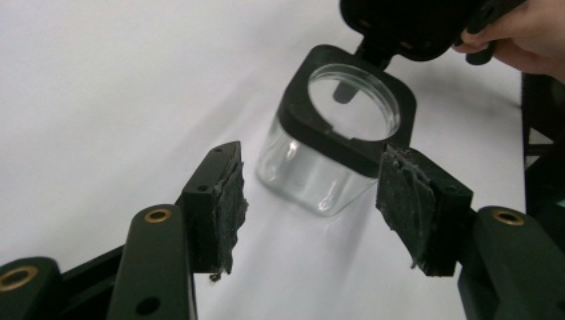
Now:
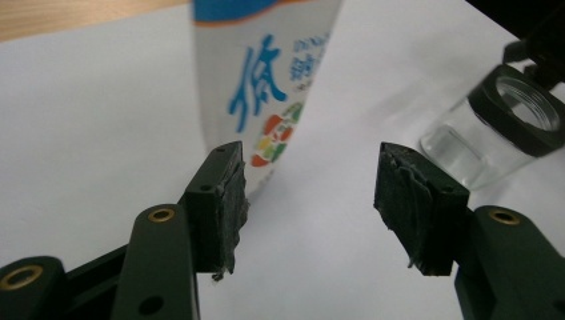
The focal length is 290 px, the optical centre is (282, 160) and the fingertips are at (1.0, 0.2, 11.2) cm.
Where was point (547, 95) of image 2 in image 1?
[382, 76]
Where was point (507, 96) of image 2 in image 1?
[343, 86]
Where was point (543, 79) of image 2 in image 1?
[372, 53]
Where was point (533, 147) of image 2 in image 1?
[369, 167]
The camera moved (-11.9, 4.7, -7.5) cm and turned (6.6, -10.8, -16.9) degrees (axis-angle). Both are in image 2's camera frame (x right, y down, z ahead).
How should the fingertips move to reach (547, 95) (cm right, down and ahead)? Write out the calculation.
Match in image 1: (382, 76)
Lens distortion: small
With the camera's turn undone = (382, 76) rotated by (-6.6, 10.8, 16.9) degrees = (462, 148)
Disparity in x = 462 − 547 = -85 px
Pixels from centre = 462 − 282 = 180 px
Depth = (focal length × move right − pixels from centre × move ahead) ÷ disparity = (290 × (-11.9) − 180 × (-7.5)) ÷ (-85) = (-3451 − (-1350)) ÷ (-85) = -2101 ÷ (-85) = 24.7 cm
Right of the camera = (x − centre x) × depth ÷ focal length = (547 − 282) × 24.7 ÷ 290 = 22.6 cm
Down from the camera = (y − centre y) × depth ÷ focal length = (95 − 160) × 24.7 ÷ 290 = -5.5 cm
Offset = (right, down, depth) − fingertips = (22.6, -5.5, 24.7) − (1.0, 0.2, 11.2) = (21.6, -5.7, 13.5) cm
Between the fingers? no
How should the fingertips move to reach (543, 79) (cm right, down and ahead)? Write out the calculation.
Match in image 1: (372, 53)
Lens distortion: small
With the camera's turn undone = (372, 53) rotated by (-6.6, 10.8, 16.9) degrees = (457, 122)
Disparity in x = 457 − 543 = -86 px
Pixels from centre = 457 − 282 = 175 px
Depth = (focal length × move right − pixels from centre × move ahead) ÷ disparity = (290 × (-11.9) − 175 × (-7.5)) ÷ (-86) = (-3451 − (-1312.5)) ÷ (-86) = -2138.5 ÷ (-86) = 24.9 cm
Right of the camera ≈ 22.6 cm
Down from the camera ≈ -7.0 cm
Offset = (right, down, depth) − fingertips = (22.6, -7.0, 24.9) − (1.0, 0.2, 11.2) = (21.6, -7.2, 13.7) cm
Between the fingers? no
